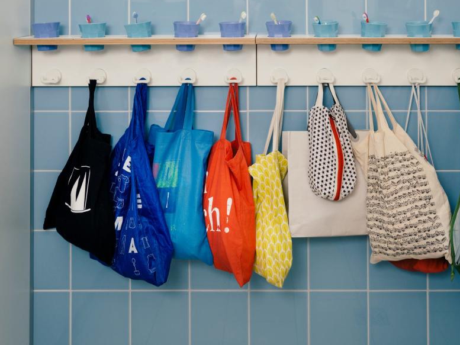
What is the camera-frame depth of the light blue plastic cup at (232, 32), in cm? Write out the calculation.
Edges: (232, 22), (232, 51)
Real size parallel to the image plane ≈ 8.1 cm
Size in the image = 51 - 22 = 29 px
Focal length ≈ 650 px
Depth = focal length × real size / size in the image = 650 × 8.1 / 29 = 181.6 cm
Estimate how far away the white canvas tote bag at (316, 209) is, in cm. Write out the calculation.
Edges: (305, 131), (305, 237)
Real size parallel to the image plane ≈ 29.9 cm
Size in the image = 237 - 131 = 106 px
Depth = focal length × real size / size in the image = 650 × 29.9 / 106 = 183.3 cm
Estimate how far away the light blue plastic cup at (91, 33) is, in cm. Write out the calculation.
Edges: (92, 22), (92, 51)
Real size parallel to the image plane ≈ 7.9 cm
Size in the image = 51 - 22 = 29 px
Depth = focal length × real size / size in the image = 650 × 7.9 / 29 = 177.1 cm
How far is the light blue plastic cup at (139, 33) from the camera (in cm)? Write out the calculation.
Edges: (138, 22), (138, 52)
Real size parallel to the image plane ≈ 8.2 cm
Size in the image = 52 - 22 = 30 px
Depth = focal length × real size / size in the image = 650 × 8.2 / 30 = 177.7 cm
